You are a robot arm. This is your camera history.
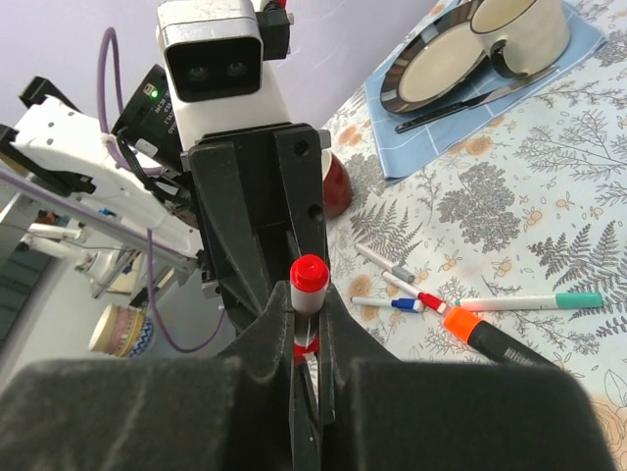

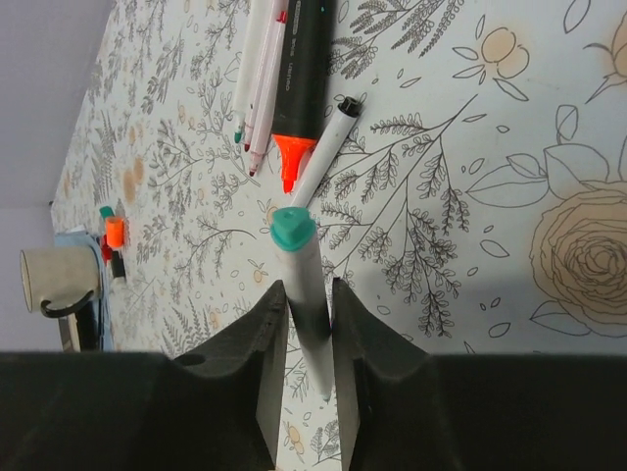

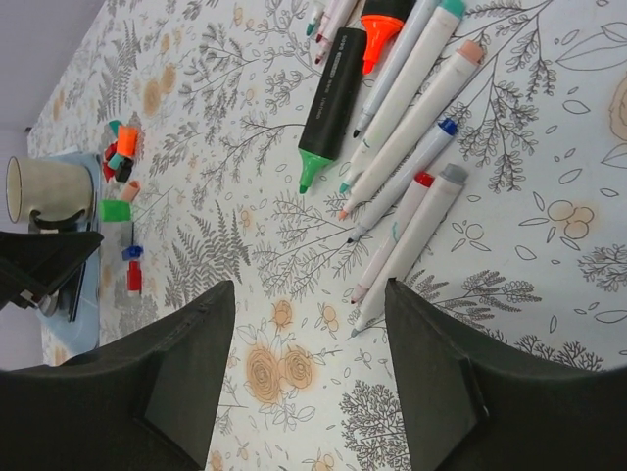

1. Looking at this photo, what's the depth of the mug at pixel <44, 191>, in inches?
19.4 inches
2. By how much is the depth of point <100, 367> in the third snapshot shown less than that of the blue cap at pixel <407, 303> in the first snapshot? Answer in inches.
14.2 inches
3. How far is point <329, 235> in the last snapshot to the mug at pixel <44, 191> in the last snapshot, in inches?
17.3 inches
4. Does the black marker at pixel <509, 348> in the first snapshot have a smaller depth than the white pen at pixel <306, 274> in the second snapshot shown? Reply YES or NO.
NO
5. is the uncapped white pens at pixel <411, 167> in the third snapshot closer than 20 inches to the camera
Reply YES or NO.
YES
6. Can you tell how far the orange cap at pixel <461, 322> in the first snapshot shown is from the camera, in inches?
14.3 inches
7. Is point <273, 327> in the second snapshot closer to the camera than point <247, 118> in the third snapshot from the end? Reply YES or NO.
YES
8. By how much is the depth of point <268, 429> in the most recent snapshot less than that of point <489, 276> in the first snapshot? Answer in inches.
3.7 inches
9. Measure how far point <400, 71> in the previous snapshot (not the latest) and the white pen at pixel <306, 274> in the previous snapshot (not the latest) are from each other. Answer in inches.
3.5 inches
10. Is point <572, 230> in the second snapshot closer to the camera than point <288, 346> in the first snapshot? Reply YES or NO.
NO
